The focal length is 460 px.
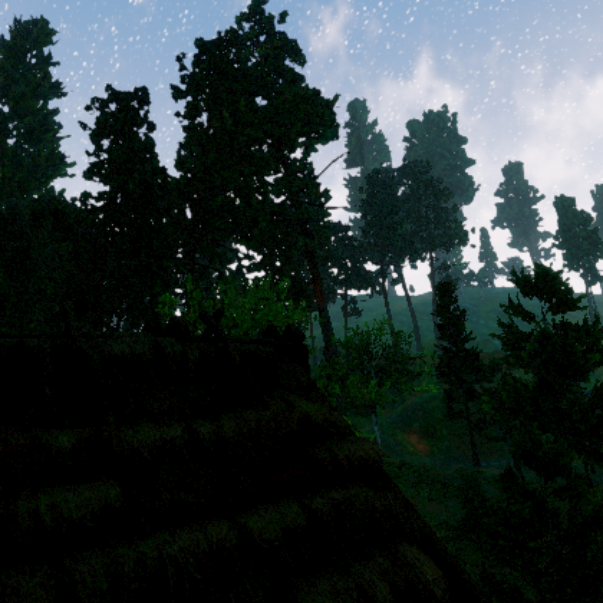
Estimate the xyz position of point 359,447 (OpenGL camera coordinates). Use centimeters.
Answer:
(64, -165, -576)

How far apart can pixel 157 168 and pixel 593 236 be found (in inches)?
2905

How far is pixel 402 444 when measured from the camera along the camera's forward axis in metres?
47.2

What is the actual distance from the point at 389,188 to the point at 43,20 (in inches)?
2576

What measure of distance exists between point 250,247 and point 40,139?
4838 cm

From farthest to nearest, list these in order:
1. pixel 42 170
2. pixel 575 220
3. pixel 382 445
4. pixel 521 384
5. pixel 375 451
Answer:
pixel 575 220, pixel 42 170, pixel 382 445, pixel 521 384, pixel 375 451

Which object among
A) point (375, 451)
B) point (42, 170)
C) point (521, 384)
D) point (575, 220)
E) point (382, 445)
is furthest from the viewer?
point (575, 220)

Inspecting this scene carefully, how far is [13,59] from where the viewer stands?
66276 millimetres

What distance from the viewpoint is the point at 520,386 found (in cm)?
2507

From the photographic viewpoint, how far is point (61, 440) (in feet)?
12.6

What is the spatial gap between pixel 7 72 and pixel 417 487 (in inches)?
2987

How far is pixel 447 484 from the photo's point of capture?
32346mm

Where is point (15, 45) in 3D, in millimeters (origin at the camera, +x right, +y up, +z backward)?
(-45518, 40577, -64007)

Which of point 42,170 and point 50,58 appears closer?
point 42,170

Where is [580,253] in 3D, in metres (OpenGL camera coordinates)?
(47.32, 8.97, -83.56)

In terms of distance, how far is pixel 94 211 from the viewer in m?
43.7

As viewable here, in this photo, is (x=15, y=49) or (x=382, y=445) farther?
(x=15, y=49)

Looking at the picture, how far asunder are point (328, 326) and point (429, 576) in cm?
4536

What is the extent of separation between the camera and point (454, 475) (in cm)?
3417

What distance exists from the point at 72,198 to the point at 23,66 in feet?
75.5

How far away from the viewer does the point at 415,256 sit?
244ft

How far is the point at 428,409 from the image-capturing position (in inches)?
1987

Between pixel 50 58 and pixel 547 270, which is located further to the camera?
pixel 50 58
